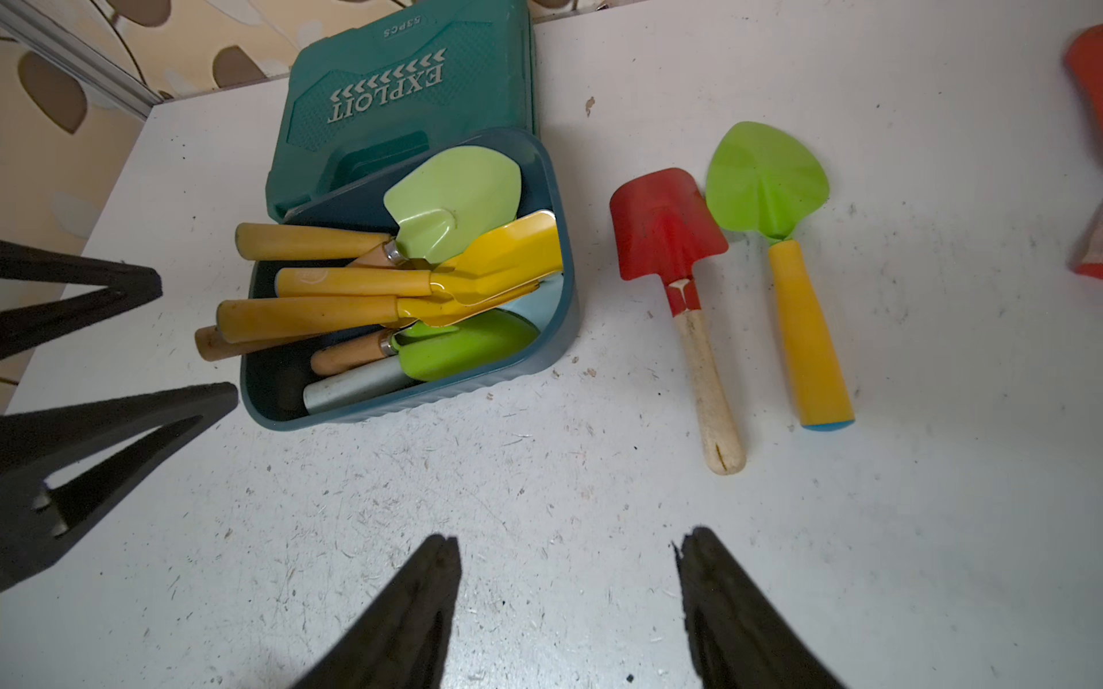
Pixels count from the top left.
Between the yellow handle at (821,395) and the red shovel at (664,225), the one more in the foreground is the yellow handle.
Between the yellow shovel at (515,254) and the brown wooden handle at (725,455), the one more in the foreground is the brown wooden handle.
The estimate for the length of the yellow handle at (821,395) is 0.103 metres.
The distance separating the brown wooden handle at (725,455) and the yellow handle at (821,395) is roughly 0.058 metres.
